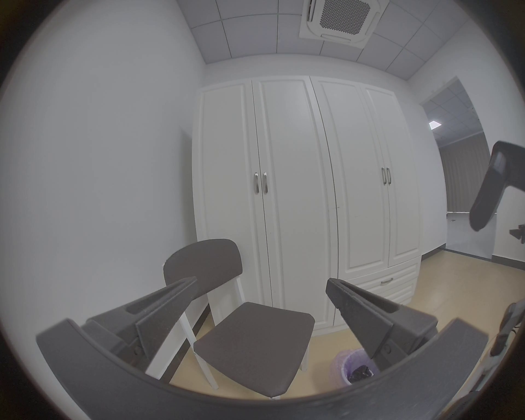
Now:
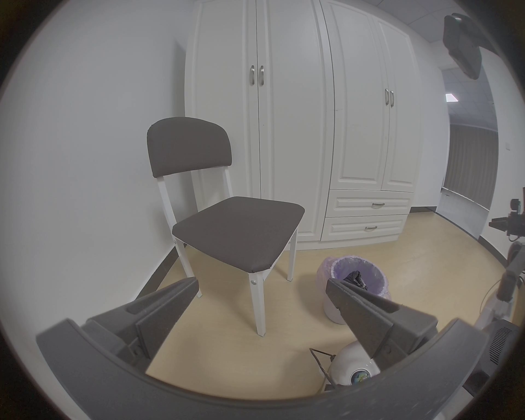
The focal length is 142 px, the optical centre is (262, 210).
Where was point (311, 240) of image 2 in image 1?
[324, 327]
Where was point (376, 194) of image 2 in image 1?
[383, 272]
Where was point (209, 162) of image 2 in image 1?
[223, 280]
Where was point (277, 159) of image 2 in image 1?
[285, 263]
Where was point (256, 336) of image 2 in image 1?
out of view
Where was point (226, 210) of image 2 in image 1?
[241, 326]
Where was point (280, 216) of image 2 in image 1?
[292, 335]
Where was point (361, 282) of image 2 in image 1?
[370, 372]
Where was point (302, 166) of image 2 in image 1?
[309, 266]
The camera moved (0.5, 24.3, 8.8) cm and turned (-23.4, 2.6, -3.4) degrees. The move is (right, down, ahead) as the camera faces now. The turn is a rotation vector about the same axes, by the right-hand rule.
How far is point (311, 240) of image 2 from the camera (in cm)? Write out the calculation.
In image 1: (324, 327)
Lens distortion: too large to triangulate
Estimated depth ≈ 92.0 cm
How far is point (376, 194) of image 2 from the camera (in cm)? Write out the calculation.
In image 1: (383, 272)
Lens distortion: too large to triangulate
Estimated depth ≈ 77.7 cm
